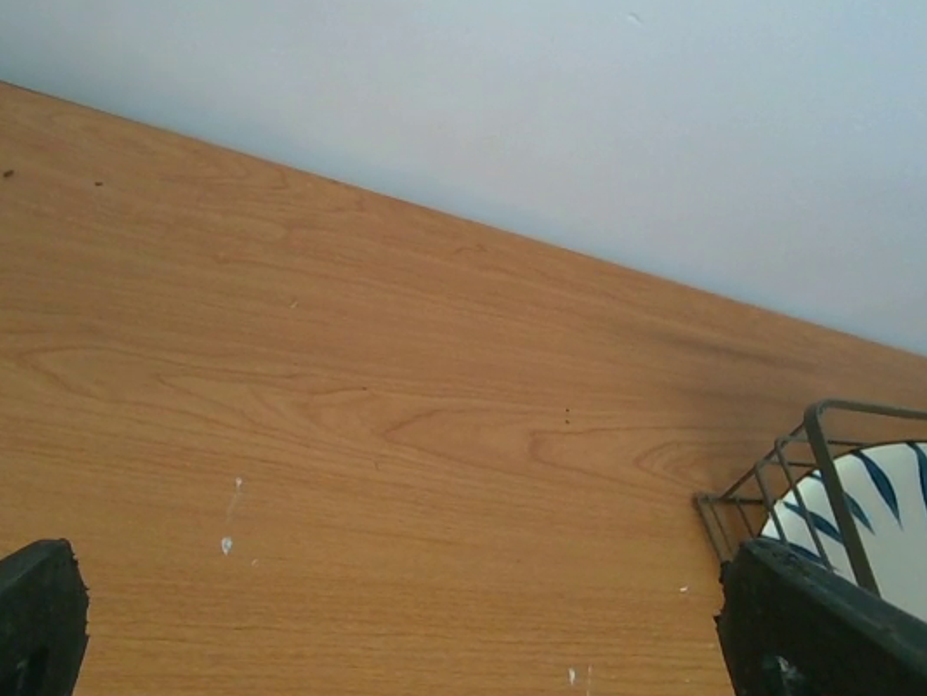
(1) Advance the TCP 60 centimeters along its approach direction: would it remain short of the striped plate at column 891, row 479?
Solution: no
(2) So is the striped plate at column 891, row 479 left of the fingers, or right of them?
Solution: right
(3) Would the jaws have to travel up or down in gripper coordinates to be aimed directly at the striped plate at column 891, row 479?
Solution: down
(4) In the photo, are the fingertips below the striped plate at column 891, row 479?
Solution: yes
